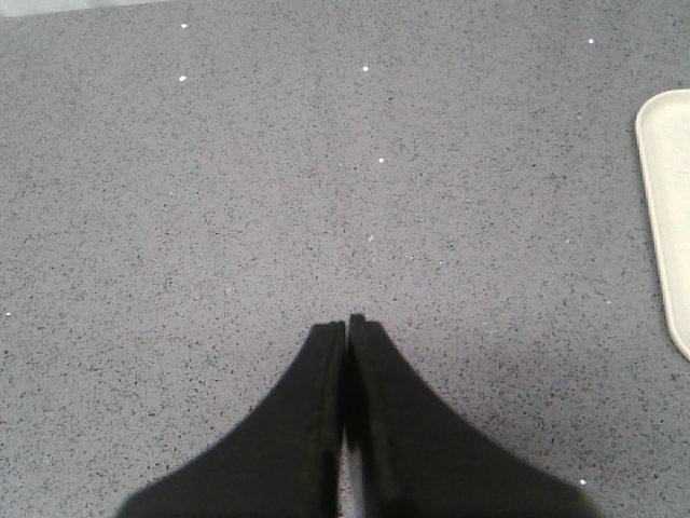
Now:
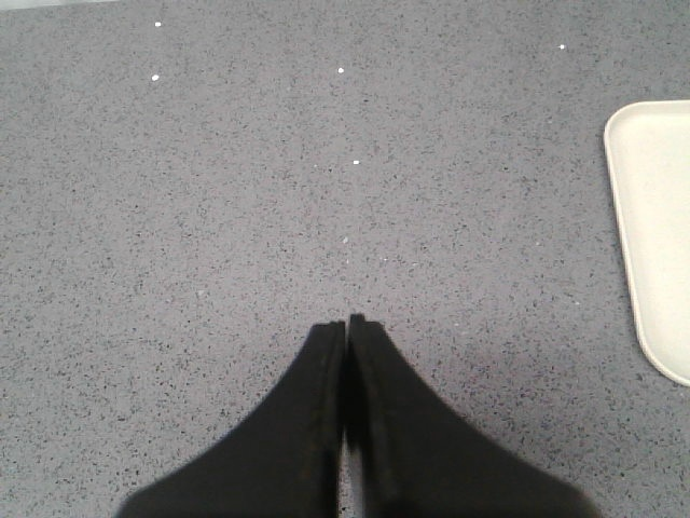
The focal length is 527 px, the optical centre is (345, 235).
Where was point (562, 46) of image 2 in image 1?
[591, 41]
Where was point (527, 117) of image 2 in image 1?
[556, 113]
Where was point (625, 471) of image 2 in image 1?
[659, 472]
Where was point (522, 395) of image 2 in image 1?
[552, 395]
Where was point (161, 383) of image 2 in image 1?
[190, 379]
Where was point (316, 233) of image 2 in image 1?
[341, 231]
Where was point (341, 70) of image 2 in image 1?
[365, 68]
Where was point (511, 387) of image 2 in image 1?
[541, 387]
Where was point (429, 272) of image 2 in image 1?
[456, 270]
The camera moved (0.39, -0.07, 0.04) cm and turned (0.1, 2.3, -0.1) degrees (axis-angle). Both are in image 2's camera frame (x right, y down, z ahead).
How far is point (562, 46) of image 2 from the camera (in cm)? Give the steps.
In image 1: (591, 41)
Lens distortion: small
Corrected for the turn = (591, 41) rotated by (-0.1, -2.3, 0.1) degrees = (566, 46)
Disparity in x = 566 - 562 = 4 px, too small to triangulate
Depth ≈ 47.4 cm
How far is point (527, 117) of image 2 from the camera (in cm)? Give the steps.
In image 1: (556, 113)
Lens distortion: small
Corrected for the turn = (556, 113) rotated by (-0.1, -2.3, 0.1) degrees = (532, 116)
Disparity in x = 532 - 527 = 5 px, too small to triangulate
Depth ≈ 44.4 cm
